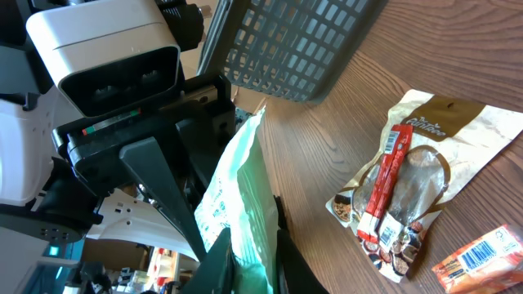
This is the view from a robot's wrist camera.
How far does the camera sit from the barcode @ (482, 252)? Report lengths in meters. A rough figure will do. 0.21
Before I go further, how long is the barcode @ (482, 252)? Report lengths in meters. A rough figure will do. 0.02
